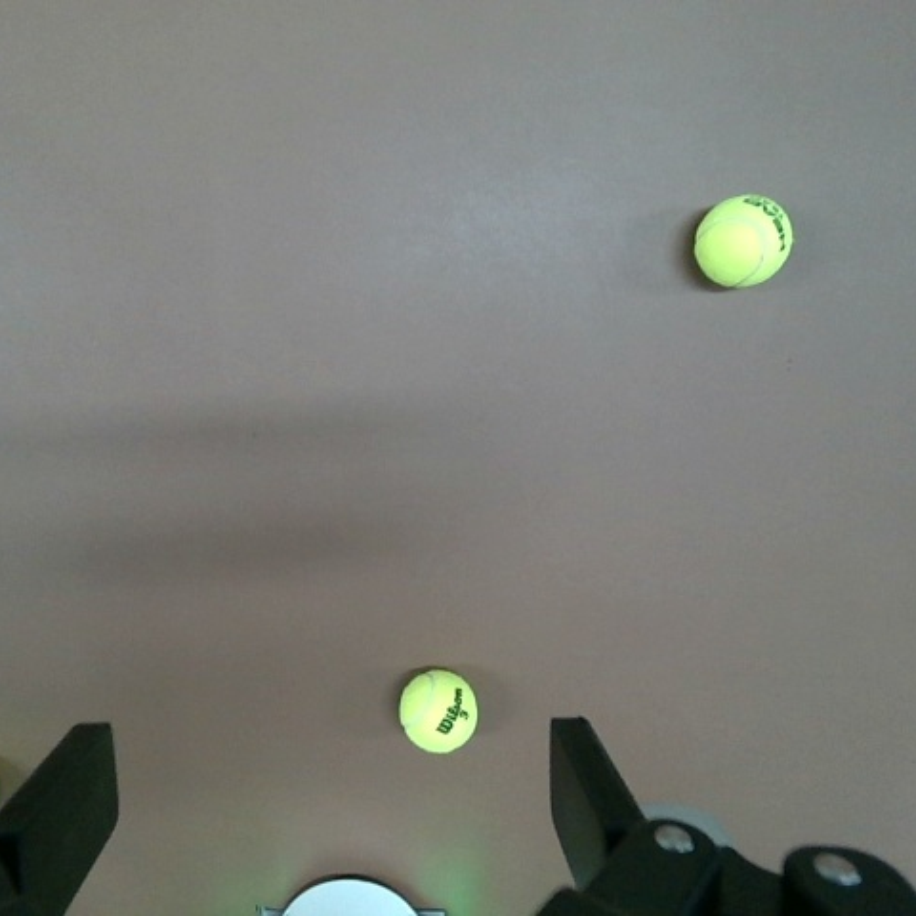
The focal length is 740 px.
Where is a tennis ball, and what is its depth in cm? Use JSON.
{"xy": [745, 237], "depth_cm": 52.9}
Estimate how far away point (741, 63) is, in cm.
55.7
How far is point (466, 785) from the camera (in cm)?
69.5
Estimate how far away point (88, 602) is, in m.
0.674
